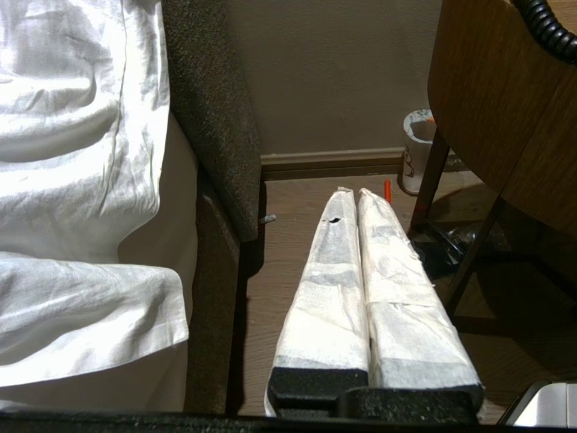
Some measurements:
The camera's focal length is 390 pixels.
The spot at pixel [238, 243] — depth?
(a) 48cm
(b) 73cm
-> b
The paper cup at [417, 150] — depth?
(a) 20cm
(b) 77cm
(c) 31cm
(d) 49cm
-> b
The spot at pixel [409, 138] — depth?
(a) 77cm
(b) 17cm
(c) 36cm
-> a
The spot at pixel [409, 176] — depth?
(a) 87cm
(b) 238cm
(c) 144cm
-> a
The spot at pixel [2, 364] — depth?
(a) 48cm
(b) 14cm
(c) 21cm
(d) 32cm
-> c
